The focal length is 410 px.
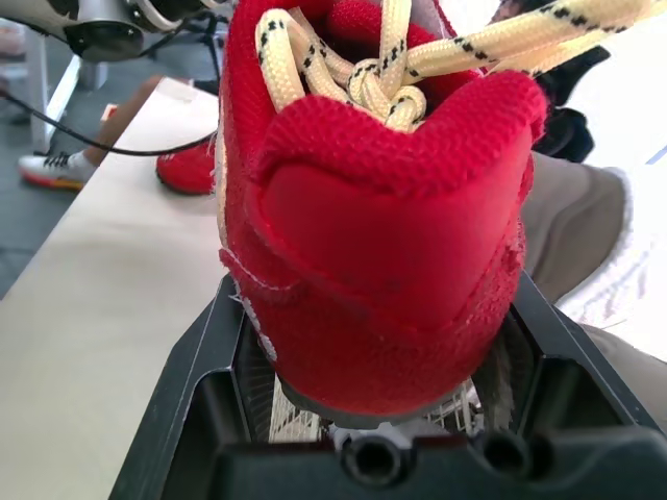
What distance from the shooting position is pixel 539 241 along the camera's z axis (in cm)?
22.7

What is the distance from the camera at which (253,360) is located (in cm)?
7.0

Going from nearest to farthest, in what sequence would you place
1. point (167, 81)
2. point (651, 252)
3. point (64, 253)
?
point (651, 252), point (64, 253), point (167, 81)

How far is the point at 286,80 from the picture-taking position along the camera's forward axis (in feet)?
0.199

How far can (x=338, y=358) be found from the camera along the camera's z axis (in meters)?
0.064

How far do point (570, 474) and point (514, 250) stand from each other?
3.1 centimetres

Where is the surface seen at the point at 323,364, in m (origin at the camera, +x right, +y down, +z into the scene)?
(-0.002, 0.019, 0.066)

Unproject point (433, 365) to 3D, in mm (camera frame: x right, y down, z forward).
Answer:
(16, 18, 64)

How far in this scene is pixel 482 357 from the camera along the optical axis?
0.231ft

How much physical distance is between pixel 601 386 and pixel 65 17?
400 mm

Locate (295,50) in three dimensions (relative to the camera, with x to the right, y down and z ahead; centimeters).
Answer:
(-0.6, -3.2, 6.5)

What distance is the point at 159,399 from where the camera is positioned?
0.198 ft

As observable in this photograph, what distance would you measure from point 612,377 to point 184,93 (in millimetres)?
702

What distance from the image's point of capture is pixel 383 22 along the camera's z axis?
0.067 metres

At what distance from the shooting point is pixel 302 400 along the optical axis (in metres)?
0.076

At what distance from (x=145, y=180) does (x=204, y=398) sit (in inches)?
19.28

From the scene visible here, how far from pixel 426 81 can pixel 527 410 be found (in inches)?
2.22

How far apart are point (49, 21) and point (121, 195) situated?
19.1cm

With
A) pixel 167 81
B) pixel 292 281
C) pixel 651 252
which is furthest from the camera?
pixel 167 81

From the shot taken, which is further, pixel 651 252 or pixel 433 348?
pixel 651 252

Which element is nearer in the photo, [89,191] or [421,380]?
[421,380]

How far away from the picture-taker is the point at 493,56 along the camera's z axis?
60 millimetres

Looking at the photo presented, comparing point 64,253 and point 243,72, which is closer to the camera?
point 243,72
